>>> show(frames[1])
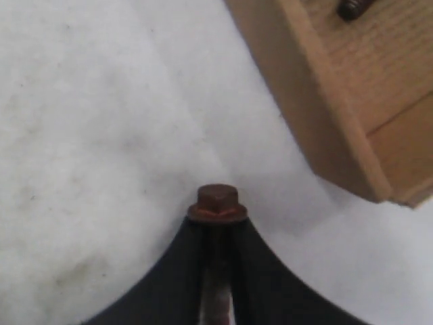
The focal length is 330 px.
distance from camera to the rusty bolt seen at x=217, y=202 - 10.7cm.
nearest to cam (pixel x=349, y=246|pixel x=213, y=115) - Pixel x=213, y=115.
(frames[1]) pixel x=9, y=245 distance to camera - 10.9cm.
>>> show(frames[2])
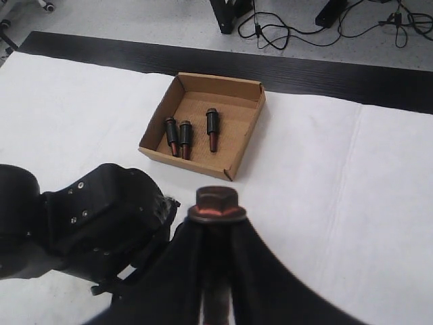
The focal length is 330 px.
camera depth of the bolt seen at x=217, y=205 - 10.7cm.
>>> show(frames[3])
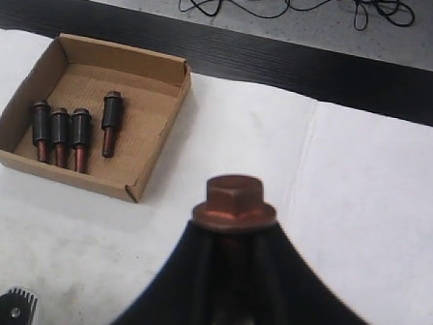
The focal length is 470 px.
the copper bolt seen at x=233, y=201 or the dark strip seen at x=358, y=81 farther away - The dark strip.
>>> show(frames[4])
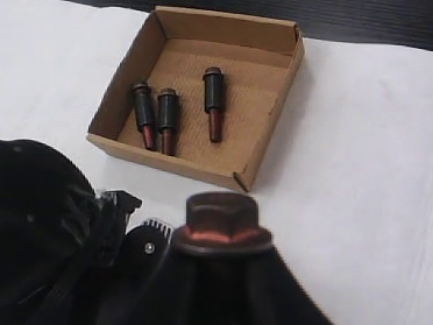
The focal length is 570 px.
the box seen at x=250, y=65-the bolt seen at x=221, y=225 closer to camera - The bolt.
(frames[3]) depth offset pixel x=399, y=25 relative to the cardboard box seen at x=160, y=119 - 93.9cm.
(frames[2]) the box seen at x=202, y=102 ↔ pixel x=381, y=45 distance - 112.2cm.
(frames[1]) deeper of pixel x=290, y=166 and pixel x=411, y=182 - Pixel x=290, y=166.
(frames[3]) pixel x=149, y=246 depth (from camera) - 44.9cm.
